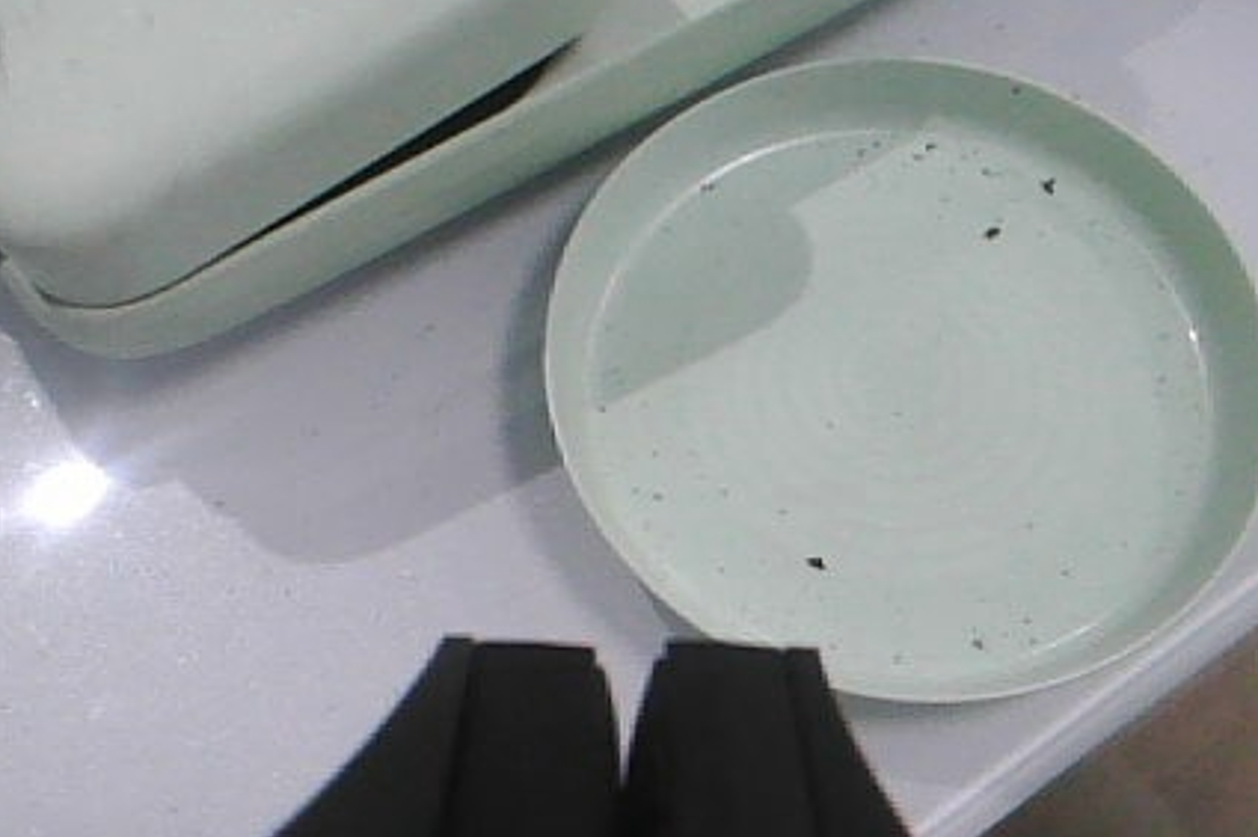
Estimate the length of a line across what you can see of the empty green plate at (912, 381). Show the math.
Actual size: about 18.3 cm
Opposite edges: (577, 227), (1244, 525)
Size in the image = sqrt((1244 - 577)^2 + (525 - 227)^2) = 731 px
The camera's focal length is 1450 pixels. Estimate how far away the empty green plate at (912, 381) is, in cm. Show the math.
Depth = focal length * actual size / size in the image = 1450 * 18.3 / 731 = 36.3 cm
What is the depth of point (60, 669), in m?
0.359
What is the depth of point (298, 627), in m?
0.363
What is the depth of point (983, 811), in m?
0.344
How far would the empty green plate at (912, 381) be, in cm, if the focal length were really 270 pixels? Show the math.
Depth = focal length * actual size / size in the image = 270 * 18.3 / 731 = 6.8 cm
